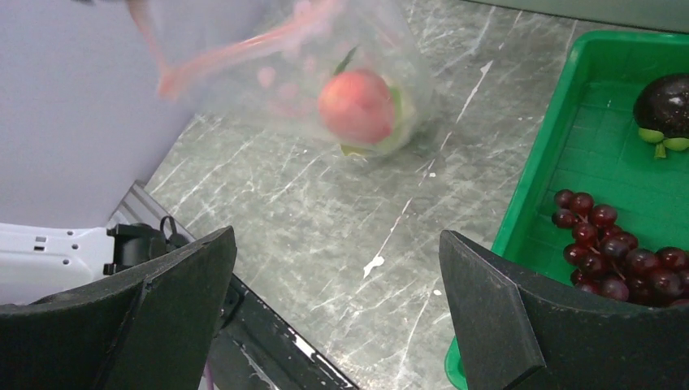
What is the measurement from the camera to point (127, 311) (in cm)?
7.8

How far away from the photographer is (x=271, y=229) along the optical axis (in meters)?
0.517

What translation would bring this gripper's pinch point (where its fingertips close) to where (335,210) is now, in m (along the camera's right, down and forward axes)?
(-0.015, 0.005, 0.333)

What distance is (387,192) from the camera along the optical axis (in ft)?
1.506

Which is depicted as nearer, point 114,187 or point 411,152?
point 411,152

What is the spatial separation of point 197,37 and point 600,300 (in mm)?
774

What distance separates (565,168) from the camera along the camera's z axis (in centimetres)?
37.4

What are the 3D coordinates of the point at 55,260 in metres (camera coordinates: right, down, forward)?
(-0.310, 0.070, 0.365)

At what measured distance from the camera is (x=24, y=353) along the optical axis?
0.178ft

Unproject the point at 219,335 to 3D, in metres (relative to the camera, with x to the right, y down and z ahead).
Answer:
(-0.181, 0.195, 0.483)

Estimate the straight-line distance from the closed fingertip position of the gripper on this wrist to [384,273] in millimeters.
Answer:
286

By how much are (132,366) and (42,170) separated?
691mm

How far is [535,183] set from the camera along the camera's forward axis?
34.0 cm

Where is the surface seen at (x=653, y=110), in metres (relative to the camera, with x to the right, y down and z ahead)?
(0.275, -0.075, 0.316)

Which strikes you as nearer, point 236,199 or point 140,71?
point 236,199

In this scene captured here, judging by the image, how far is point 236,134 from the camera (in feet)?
2.071

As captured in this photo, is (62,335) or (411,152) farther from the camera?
(411,152)

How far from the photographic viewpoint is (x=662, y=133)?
1.039ft

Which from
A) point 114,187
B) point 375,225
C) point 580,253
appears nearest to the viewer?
point 580,253

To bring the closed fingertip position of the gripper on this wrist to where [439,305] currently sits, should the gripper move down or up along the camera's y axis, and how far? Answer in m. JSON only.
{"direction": "down", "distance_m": 0.102}

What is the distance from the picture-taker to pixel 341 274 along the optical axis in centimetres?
44.4

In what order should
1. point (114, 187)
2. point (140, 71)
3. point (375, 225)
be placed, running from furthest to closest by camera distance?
point (114, 187) > point (140, 71) > point (375, 225)

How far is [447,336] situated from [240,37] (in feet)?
2.287

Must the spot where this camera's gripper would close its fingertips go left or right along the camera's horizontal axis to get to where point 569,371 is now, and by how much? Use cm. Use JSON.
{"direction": "right", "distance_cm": 4.5}

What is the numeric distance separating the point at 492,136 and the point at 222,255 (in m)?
0.377

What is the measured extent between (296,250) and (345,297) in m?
0.100

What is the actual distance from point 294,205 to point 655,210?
1.357 feet
